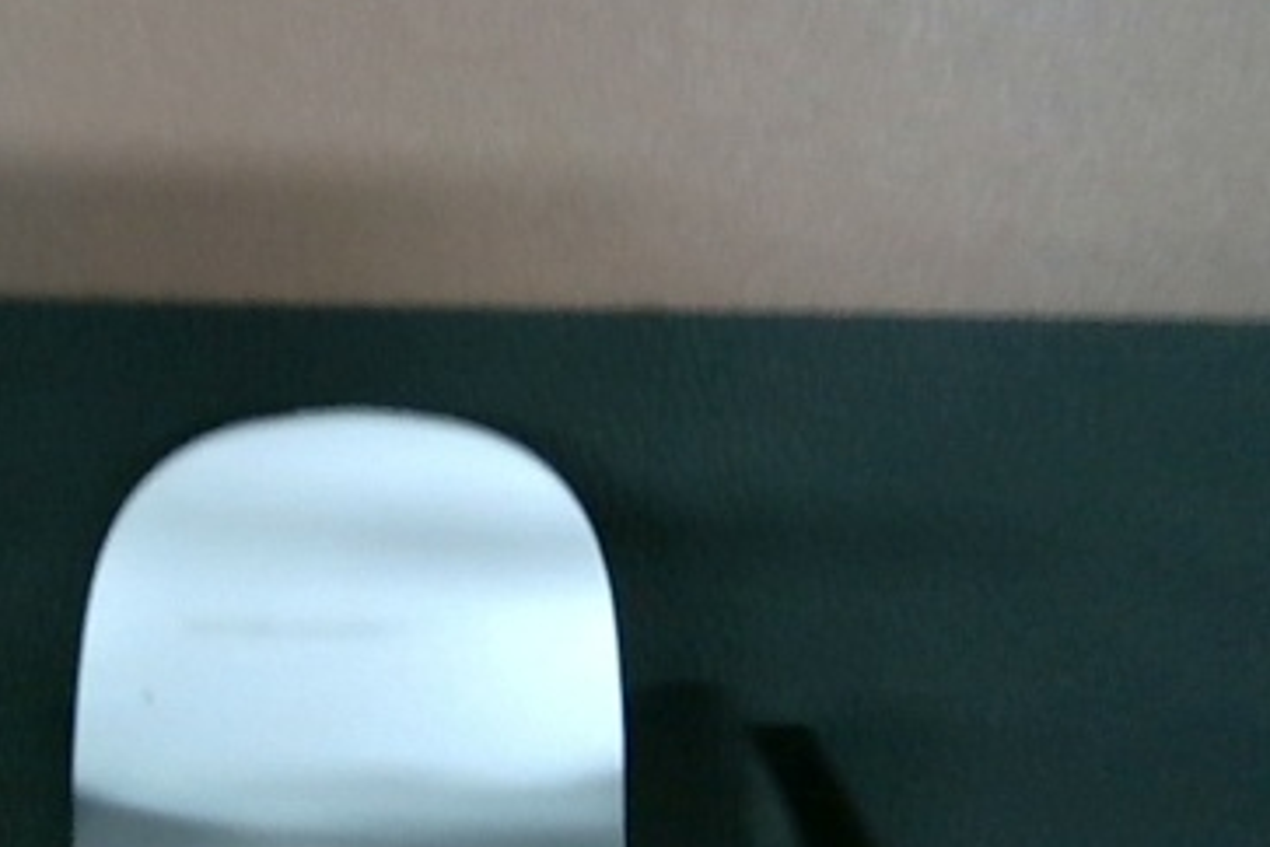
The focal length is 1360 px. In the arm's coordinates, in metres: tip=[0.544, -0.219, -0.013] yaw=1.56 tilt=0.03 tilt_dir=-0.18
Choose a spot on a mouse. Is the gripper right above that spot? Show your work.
Mouse: at (348, 740)
Spot straight below the gripper: (370, 762)
Gap right in the picture ~ -0.001 m
Gap up in the picture ~ 0.012 m
Picture right, in the arm's axes = (cos(yaw), sin(yaw)) = (cos(1.56), sin(1.56)) = (0.011, 1.000)
Picture up, in the arm's axes = (-sin(yaw), cos(yaw)) = (-1.000, 0.011)
Move = gap right * picture right + gap up * picture up = -0.001 * (0.011, 1.000) + 0.012 * (-1.000, 0.011) = (-0.012, -0.001) m
Goal = tip + move = (0.544, -0.219) + (-0.012, -0.001) = (0.532, -0.220) m
Length of the move = sqrt((-0.012)**2 + (-0.001)**2) = 0.012 m
Lined up (within 0.02 m)? 0.012 < 0.02, so yes
